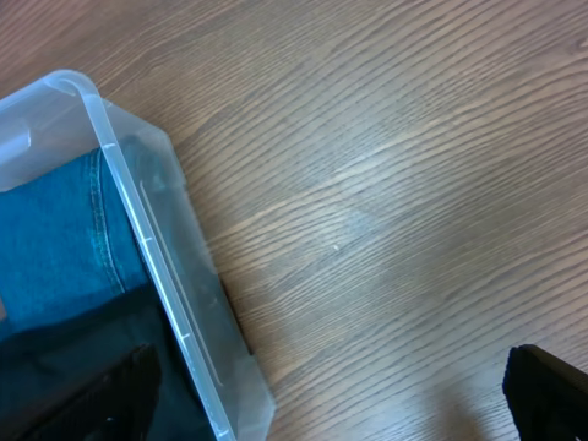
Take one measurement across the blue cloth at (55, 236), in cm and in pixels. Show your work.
Actual size ≈ 14.0 cm
Endpoints: (33, 181), (85, 312)
Size in the image = sqrt((85 - 33)^2 + (312 - 181)^2) = 141 px
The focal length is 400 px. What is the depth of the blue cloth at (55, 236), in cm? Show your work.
Depth = focal length * actual size / size in the image = 400 * 14.0 / 141 = 39.7 cm
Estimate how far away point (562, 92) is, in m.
0.38
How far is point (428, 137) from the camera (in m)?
0.41
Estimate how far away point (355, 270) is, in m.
0.42
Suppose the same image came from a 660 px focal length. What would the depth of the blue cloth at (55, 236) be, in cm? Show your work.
Depth = focal length * actual size / size in the image = 660 * 14.0 / 141 = 65.5 cm
